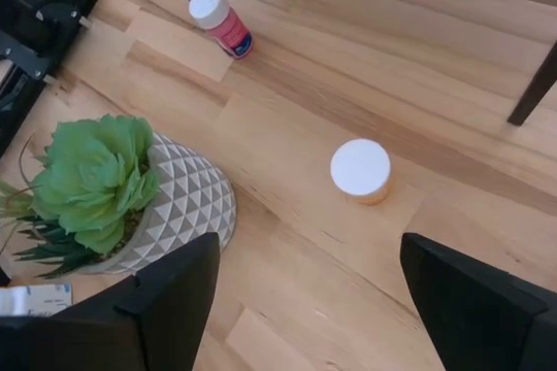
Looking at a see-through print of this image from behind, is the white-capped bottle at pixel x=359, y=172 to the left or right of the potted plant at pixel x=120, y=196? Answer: Left.
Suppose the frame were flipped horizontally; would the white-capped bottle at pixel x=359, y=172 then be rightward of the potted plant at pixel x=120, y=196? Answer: No.
